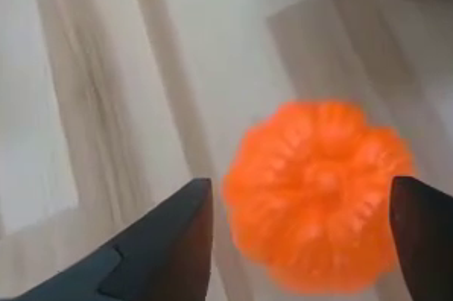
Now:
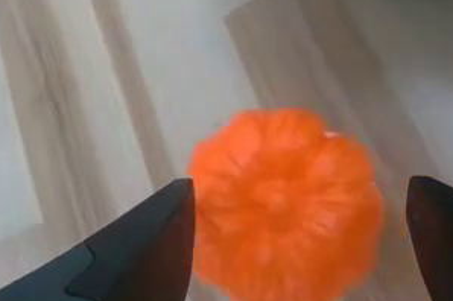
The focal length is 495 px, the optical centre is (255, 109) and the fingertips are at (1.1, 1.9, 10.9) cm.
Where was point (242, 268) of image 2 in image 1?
[291, 243]
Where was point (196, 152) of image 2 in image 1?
[246, 136]
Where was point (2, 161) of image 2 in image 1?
[41, 148]
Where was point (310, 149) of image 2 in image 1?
[357, 137]
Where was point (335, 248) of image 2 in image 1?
[377, 228]
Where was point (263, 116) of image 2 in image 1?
[312, 105]
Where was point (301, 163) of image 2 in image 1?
[349, 148]
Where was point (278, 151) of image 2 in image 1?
[328, 136]
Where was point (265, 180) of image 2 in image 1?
[315, 162]
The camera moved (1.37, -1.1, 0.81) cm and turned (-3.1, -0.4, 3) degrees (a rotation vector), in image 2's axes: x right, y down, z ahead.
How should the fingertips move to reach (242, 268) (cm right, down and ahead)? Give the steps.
Same point in image 1: (291, 243)
Lens distortion: small
Corrected for the turn = (291, 243) rotated by (3.1, 0.4, -3) degrees = (300, 213)
Parallax in x = 300 − 242 = 58 px
Pixels from centre = 300 − 255 = 45 px
Depth = (focal length × move right − pixels from centre × move ahead) / parallax = (495 × 1.37 − 45 × 0.81) / 58 = (678.15 − 36.45) / 58 = 641.7 / 58 = 11.1 cm
Right of the camera = (x − centre x) × depth / focal length = (242 − 255) × 11.1 / 495 = -0.3 cm
Down from the camera = (y − centre y) × depth / focal length = (268 − 109) × 11.1 / 495 = 3.6 cm
Offset = (right, down, depth) − fingertips = (-0.3, 3.6, 11.1) − (1.1, 1.9, 10.9) = (-1.4, 1.7, 0.2) cm
If I closed now, would that point be between the fingertips? maybe
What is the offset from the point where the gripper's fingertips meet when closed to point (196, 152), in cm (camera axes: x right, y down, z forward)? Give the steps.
Same point in image 1: (246, 136)
Lens distortion: small
Corrected for the turn = (246, 136) rotated by (3.1, 0.4, -3) degrees = (250, 110)
Parallax in x = 250 − 196 = 54 px
Pixels from centre = 250 − 255 = -5 px
Depth = (focal length × move right − pixels from centre × move ahead) / parallax = (495 × 1.37 − (-5) × 0.81) / 54 = (678.15 − (-4.05)) / 54 = 682.2 / 54 = 12.6 cm
Right of the camera = (x − centre x) × depth / focal length = (196 − 255) × 12.6 / 495 = -1.5 cm
Down from the camera = (y − centre y) × depth / focal length = (152 − 109) × 12.6 / 495 = 1.1 cm
Offset = (right, down, depth) − fingertips = (-1.5, 1.1, 12.6) − (1.1, 1.9, 10.9) = (-2.6, -0.8, 1.7) cm
If I closed now, would that point be between the fingertips? no
